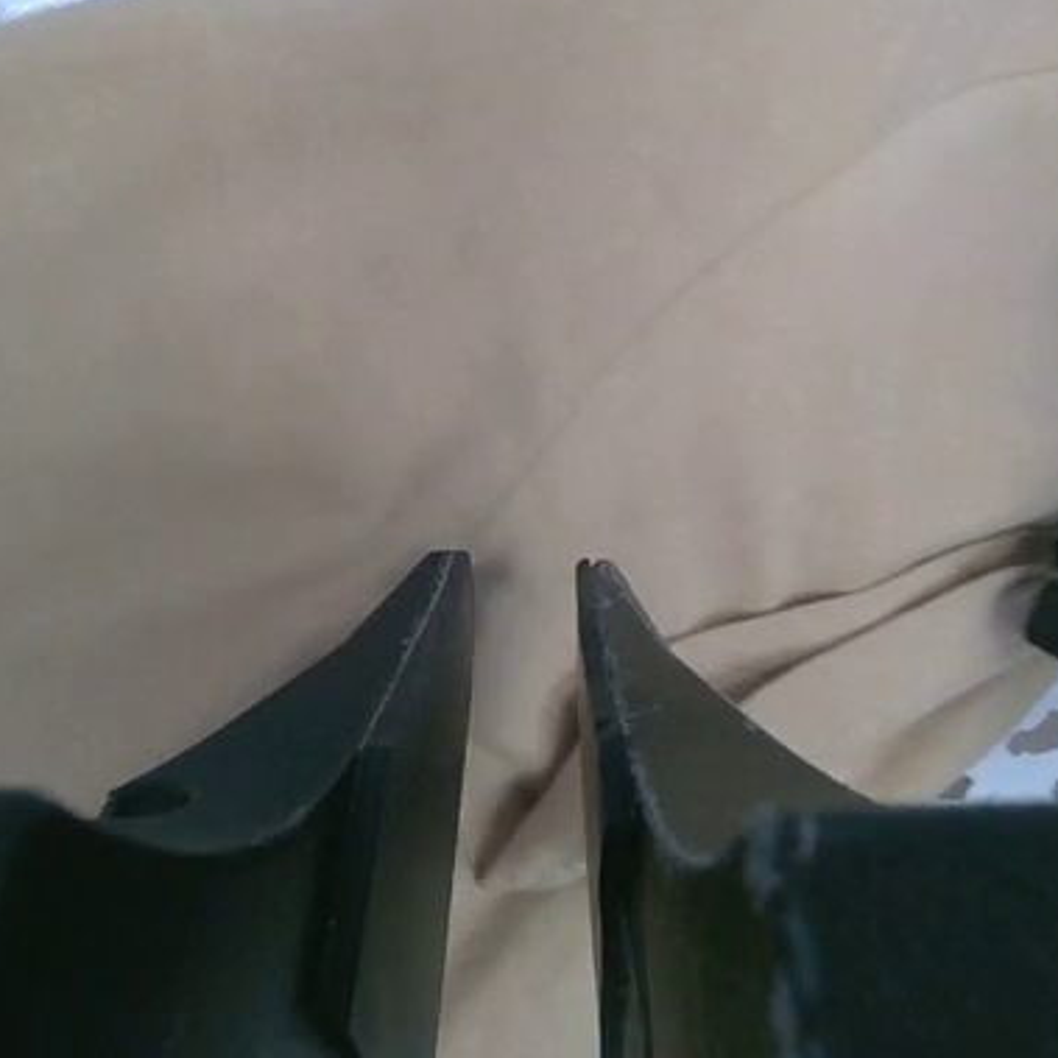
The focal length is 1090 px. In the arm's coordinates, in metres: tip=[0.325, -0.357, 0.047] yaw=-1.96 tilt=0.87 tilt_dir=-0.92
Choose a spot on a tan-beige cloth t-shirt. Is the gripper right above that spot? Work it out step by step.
Tan-beige cloth t-shirt: at (704, 213)
Going straight down, the gripper lands at: (408, 518)
Gap right in the picture ≈ 0.058 m
Gap up in the picture ≈ 0.052 m
Picture right, in the arm's axes = (cos(yaw), sin(yaw)) = (cos(-1.96), sin(-1.96)) = (-0.379, -0.925)
Picture up, in the arm's axes = (-sin(yaw), cos(yaw)) = (0.925, -0.379)
Move = gap right × picture right + gap up × picture up = 0.058 × (-0.379, -0.925) + 0.052 × (0.925, -0.379) = (0.026, -0.073) m
New position = tip + move = (0.325, -0.357) + (0.026, -0.073) = (0.351, -0.430) m
Distance to move = √(0.026² + (-0.073)²) = 0.077 m
Lined up (within 0.02 m)? 0.077 ≥ 0.02, so no
